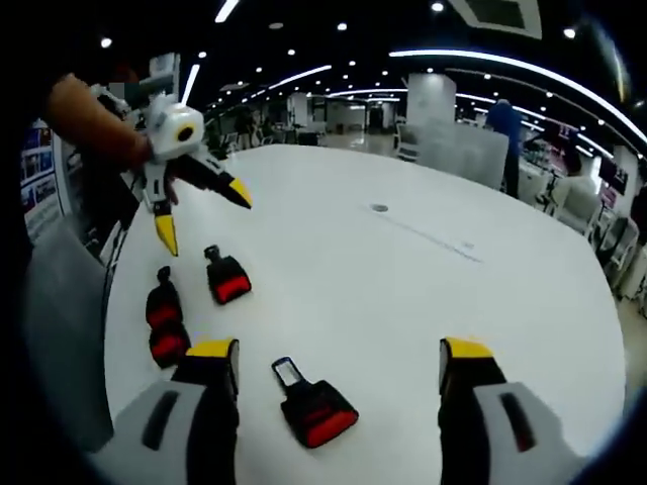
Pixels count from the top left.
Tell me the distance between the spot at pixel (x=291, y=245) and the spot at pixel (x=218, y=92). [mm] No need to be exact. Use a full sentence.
Going straight from the spot at pixel (x=291, y=245) to the spot at pixel (x=218, y=92) covers 6652 millimeters.
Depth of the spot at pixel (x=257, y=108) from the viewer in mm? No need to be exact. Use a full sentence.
Looking through the camera, the spot at pixel (x=257, y=108) is about 4886 millimeters away.
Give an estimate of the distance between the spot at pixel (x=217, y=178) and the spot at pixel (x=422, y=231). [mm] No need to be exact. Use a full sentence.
The straight-line distance between the spot at pixel (x=217, y=178) and the spot at pixel (x=422, y=231) is 361 millimeters.
